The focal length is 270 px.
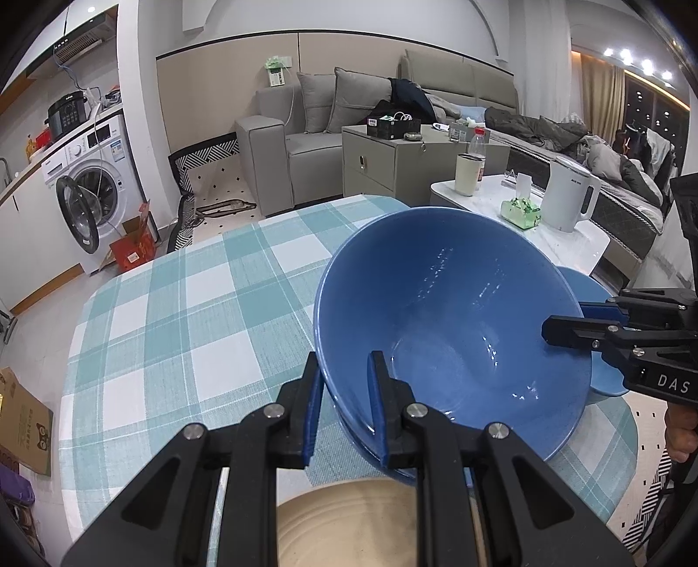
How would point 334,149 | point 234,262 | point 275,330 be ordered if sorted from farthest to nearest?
point 334,149, point 234,262, point 275,330

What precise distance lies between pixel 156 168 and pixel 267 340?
1.449m

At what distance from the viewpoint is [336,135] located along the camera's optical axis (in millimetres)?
1491

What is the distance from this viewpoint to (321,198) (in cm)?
149.2

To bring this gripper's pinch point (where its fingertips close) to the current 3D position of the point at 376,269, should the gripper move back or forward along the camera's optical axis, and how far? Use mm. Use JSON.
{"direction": "forward", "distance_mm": 40}

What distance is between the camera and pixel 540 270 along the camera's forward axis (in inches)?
6.08

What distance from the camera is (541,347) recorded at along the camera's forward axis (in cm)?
14.7

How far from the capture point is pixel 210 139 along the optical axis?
5.040 ft

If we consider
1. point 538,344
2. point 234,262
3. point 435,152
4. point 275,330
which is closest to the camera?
point 538,344

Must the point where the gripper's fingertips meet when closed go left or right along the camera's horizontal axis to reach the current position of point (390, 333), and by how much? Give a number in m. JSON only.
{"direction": "right", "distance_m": 0.031}

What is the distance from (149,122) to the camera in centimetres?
93.9

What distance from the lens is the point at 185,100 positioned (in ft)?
4.123

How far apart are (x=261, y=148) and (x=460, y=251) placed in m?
1.250

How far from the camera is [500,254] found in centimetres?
17.3

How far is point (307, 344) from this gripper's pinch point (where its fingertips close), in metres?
0.163

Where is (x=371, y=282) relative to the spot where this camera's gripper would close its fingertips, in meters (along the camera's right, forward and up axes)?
(0.016, 0.039, 0.039)

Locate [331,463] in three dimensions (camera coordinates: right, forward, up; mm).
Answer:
(-13, 192, -148)

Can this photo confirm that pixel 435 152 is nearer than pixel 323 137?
Yes

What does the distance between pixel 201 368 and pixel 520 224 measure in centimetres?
81.0

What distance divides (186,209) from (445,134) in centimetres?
166.3

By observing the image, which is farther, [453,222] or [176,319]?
[176,319]

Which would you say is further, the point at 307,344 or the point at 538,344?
the point at 307,344

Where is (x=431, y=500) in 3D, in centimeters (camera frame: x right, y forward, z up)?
(1.9, 4.4, -4.7)

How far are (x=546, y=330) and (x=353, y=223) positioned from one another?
385 mm

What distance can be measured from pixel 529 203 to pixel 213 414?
883mm

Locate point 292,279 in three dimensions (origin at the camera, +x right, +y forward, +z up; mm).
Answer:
(-75, 363, 14)

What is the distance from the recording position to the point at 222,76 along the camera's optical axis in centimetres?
126.9
